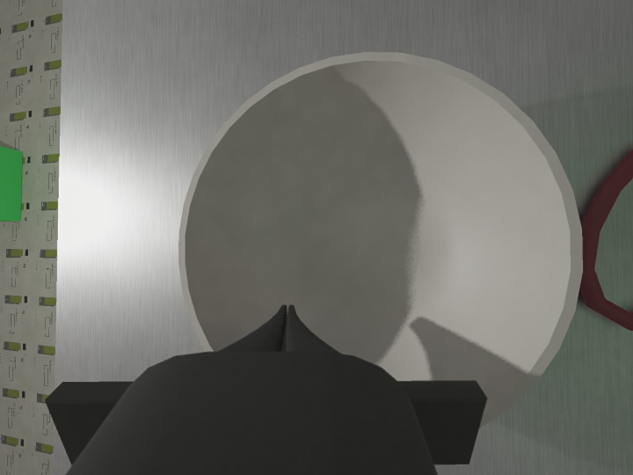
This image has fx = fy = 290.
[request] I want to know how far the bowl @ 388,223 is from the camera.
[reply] 13.7 centimetres
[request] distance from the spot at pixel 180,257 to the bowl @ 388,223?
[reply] 9.1 centimetres
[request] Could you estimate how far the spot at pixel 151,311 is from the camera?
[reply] 17.2 centimetres
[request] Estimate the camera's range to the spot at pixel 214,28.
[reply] 16.7 centimetres
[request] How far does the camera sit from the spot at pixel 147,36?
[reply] 17.7 centimetres
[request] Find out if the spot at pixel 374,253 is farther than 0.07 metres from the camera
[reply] Yes
